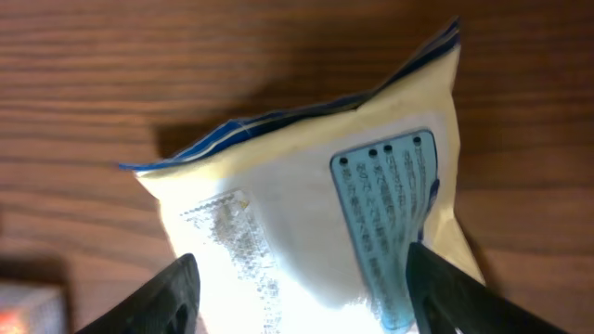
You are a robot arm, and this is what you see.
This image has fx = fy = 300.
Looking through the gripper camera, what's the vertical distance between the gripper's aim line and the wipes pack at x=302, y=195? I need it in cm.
Up 2.0 cm
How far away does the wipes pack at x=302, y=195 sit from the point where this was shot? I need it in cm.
10.1 cm
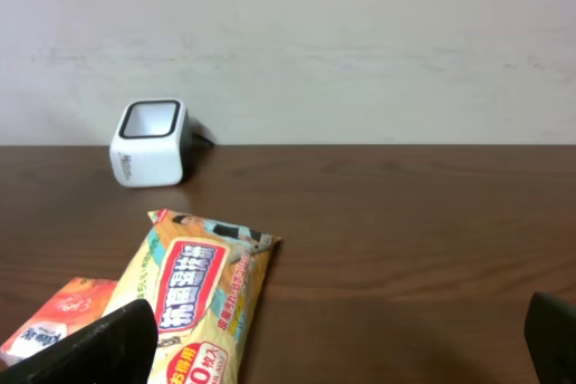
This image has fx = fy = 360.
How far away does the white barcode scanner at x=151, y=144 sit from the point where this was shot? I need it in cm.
46.0 cm
